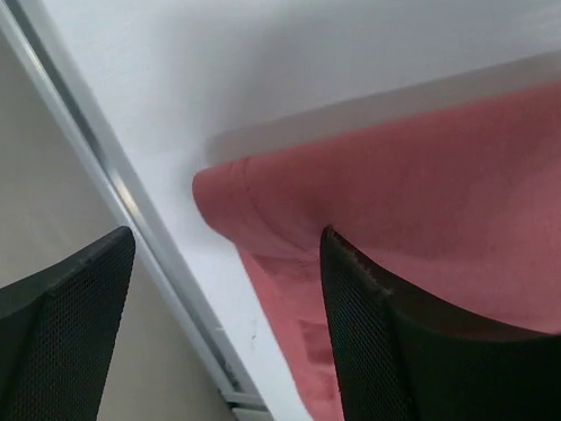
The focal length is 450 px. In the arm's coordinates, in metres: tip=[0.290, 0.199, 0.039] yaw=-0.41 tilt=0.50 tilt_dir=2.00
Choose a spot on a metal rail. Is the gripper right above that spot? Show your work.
Metal rail: at (94, 154)
Going straight down, the gripper lands at: (234, 221)
Gap right in the picture ≈ -0.083 m
Gap up in the picture ≈ -0.003 m
Picture right, in the arm's axes = (cos(yaw), sin(yaw)) = (cos(-0.41), sin(-0.41)) = (0.917, -0.399)
Picture up, in the arm's axes = (-sin(yaw), cos(yaw)) = (0.399, 0.917)
Move = gap right × picture right + gap up × picture up = -0.083 × (0.917, -0.399) + (-0.003) × (0.399, 0.917) = (-0.077, 0.030) m
New position = tip + move = (0.290, 0.199) + (-0.077, 0.030) = (0.213, 0.229) m
Distance to move = √((-0.077)² + 0.030²) = 0.083 m
Lined up (within 0.02 m)? 0.083 ≥ 0.02, so no
